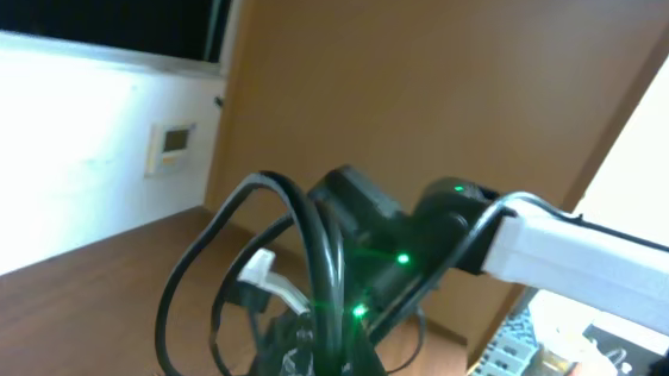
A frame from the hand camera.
From the camera, point (313,57) is more distant than point (416,219) by 612 mm.
From the camera, point (119,157) is more distant than point (39,66) by 201 mm.
The distance from the camera to point (183,283) is 780 mm.
In this image, the depth of point (257,269) is roughly 325 mm.
Point (469,43) sits 772 mm from the camera.
Going straight from point (416,219) to point (469,43) covers 602 mm.
The estimated distance from point (119,157) to point (313,57) is 475 mm.
